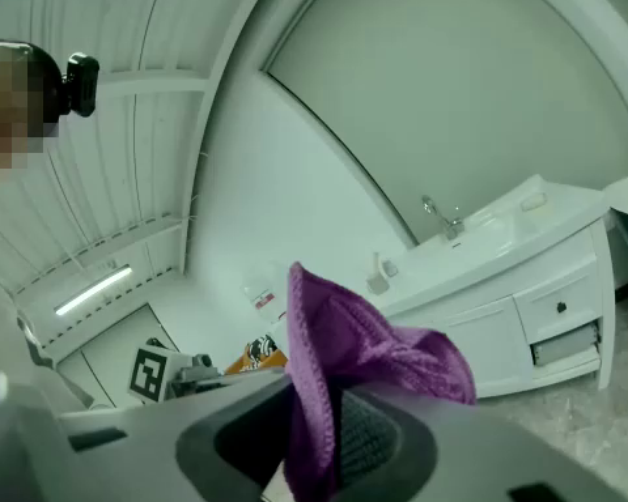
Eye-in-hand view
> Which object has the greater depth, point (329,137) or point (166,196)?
point (166,196)
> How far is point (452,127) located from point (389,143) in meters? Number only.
0.372
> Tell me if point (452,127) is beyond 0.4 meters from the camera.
Yes
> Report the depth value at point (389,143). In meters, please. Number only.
1.116
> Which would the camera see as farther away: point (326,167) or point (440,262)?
point (326,167)
